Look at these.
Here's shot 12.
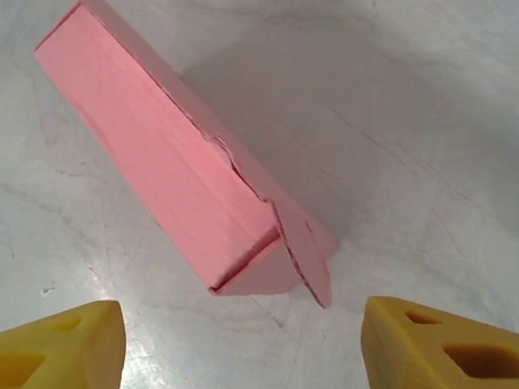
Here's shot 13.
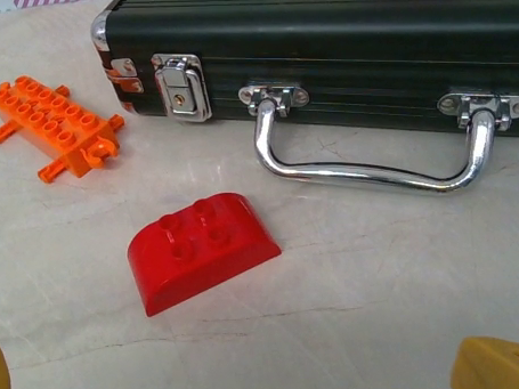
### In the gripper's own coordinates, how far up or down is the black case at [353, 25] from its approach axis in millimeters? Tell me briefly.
54 mm up relative to the gripper axis.

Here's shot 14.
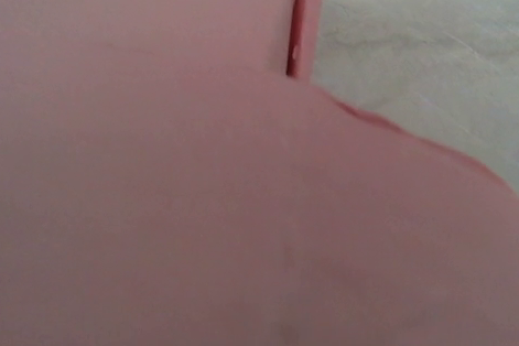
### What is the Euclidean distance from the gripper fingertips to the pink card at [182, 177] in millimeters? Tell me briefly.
63 mm, roughly.

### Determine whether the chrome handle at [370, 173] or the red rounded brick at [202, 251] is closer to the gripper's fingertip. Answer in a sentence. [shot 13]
The red rounded brick is nearer.

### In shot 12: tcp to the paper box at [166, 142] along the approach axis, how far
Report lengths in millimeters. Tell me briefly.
94 mm along the approach axis.

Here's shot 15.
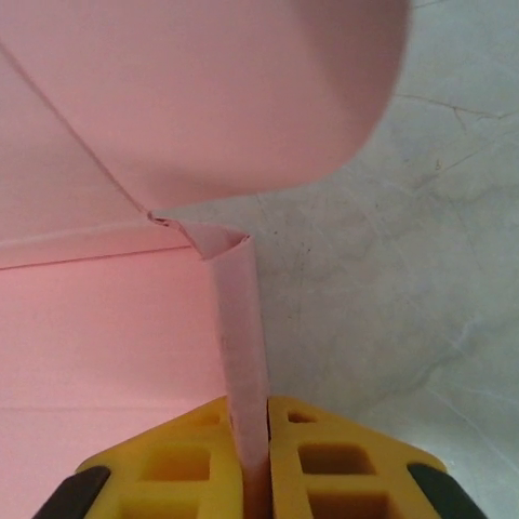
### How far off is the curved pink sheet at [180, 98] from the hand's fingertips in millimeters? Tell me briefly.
Looks like 75 mm.

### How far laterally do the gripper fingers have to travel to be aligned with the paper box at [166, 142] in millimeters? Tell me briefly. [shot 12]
For the paper box at [166, 142]: 29 mm left.

